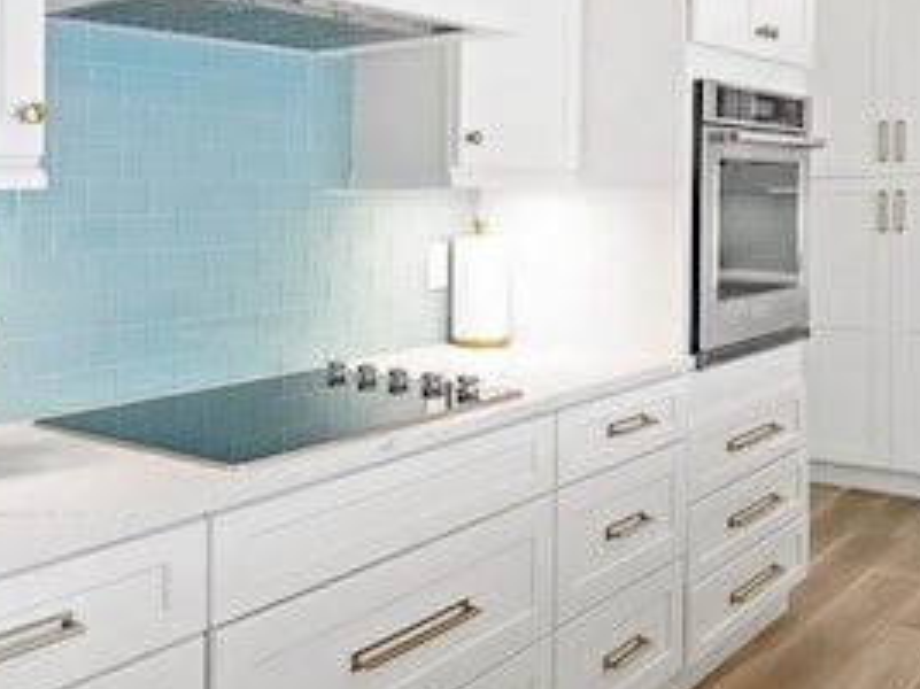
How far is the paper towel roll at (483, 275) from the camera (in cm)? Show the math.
Opposite edges: (479, 218), (479, 348)
Physical size ~ 33.8 cm
Apparent size = 348 - 218 = 130 px
Focal length ~ 1180 px
Distance from the camera = focal length * physical size / apparent size = 1180 * 33.8 / 130 = 306.8 cm
